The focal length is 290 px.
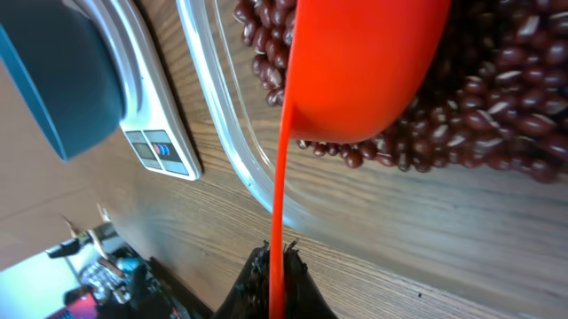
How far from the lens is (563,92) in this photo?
0.240 feet

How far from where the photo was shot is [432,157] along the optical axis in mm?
97

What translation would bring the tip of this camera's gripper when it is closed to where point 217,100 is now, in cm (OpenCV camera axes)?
(-2.3, -5.6, 1.3)

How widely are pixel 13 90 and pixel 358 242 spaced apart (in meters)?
1.08

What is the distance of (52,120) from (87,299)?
3361 millimetres

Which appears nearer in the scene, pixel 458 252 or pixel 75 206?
pixel 458 252

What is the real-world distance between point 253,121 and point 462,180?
0.465 ft

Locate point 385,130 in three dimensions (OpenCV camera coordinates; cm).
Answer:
(3.8, -1.0, 10.4)

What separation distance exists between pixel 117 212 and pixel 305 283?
36.76 inches

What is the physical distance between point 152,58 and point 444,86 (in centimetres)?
25.1

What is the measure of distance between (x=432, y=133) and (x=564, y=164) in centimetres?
3.3

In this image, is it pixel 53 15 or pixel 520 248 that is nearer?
pixel 520 248

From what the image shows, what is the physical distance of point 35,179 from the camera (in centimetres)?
88.5

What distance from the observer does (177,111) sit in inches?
11.25

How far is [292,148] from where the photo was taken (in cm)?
20.0

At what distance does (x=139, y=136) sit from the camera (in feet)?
1.16

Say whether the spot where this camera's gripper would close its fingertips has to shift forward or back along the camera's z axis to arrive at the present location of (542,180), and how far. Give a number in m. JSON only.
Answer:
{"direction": "back", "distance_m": 0.018}

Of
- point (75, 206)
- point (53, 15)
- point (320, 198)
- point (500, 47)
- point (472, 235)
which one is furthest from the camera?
point (75, 206)

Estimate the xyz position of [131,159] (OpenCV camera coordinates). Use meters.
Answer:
(-0.262, 0.003, 0.502)

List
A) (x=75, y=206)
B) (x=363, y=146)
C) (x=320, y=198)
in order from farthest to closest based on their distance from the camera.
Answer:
(x=75, y=206)
(x=320, y=198)
(x=363, y=146)

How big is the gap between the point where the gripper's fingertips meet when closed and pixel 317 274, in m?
0.16

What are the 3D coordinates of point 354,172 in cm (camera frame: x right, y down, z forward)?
(4.3, 0.8, 16.9)

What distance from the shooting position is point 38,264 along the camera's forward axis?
303.3 centimetres

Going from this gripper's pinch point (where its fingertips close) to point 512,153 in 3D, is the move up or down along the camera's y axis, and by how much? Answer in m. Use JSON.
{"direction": "up", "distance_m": 0.036}

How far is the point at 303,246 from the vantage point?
0.24 meters

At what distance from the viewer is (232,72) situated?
0.694 feet

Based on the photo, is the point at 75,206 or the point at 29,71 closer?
the point at 29,71
